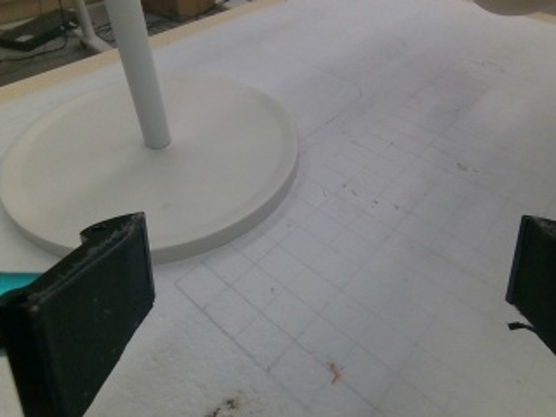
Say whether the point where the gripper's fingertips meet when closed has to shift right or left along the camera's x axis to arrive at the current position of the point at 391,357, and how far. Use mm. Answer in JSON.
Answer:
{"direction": "right", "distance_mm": 42}

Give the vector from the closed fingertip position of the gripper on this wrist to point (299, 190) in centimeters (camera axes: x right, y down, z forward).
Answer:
(0.2, -2.0, 15.3)

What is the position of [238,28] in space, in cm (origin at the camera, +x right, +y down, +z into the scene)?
(-4.8, -22.4, 47.1)

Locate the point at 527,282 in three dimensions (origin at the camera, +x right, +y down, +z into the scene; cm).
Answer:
(6.3, 1.9, 9.2)

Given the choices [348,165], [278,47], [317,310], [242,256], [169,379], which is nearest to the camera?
[169,379]

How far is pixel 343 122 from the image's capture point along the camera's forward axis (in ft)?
1.075

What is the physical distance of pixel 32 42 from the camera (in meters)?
1.805

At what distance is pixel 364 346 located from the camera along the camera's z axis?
187 mm

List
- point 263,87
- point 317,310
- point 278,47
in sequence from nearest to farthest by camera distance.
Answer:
point 317,310, point 263,87, point 278,47

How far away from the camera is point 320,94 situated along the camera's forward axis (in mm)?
360

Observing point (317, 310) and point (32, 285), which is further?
point (317, 310)

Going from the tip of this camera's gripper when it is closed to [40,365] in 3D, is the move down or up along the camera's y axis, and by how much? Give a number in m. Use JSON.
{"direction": "down", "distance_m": 0.017}

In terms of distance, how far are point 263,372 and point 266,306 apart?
3.5cm

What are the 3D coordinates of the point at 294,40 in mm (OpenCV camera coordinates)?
(20, -200, 449)

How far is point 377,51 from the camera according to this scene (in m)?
0.432

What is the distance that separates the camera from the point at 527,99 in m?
0.361

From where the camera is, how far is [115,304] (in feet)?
0.255

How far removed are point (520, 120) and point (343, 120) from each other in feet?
0.538

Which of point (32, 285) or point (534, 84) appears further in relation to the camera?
point (534, 84)

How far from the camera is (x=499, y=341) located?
188 millimetres

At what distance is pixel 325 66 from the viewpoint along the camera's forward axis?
40.2 cm

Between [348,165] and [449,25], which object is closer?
[348,165]

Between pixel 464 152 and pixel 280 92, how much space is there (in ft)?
0.569

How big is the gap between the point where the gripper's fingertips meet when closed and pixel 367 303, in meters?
0.107

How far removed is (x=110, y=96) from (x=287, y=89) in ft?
0.524

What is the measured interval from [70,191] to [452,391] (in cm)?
24.8

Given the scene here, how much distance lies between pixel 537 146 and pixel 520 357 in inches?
7.92
